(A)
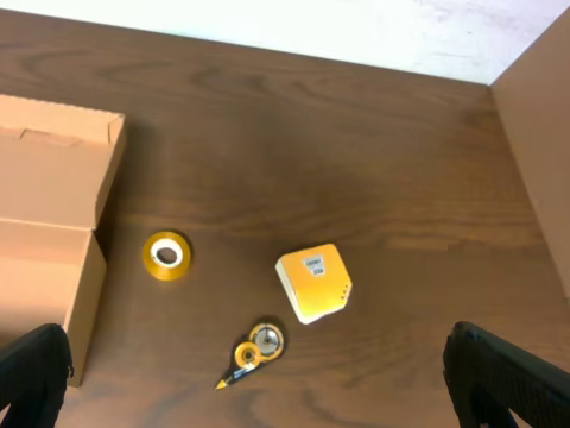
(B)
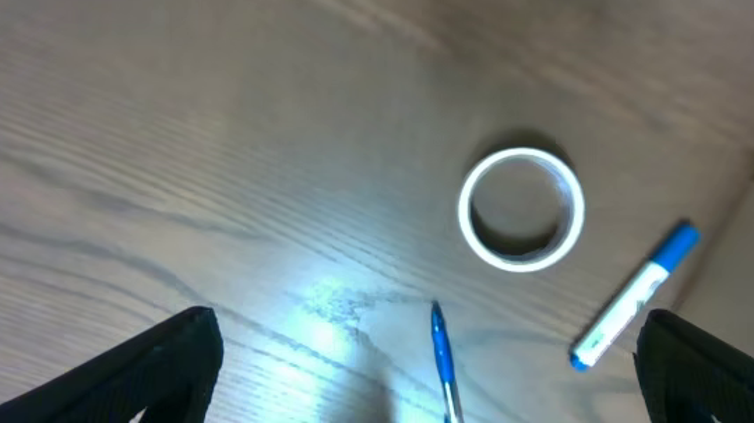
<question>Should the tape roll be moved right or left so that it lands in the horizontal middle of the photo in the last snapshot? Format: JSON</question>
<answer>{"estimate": "left"}</answer>
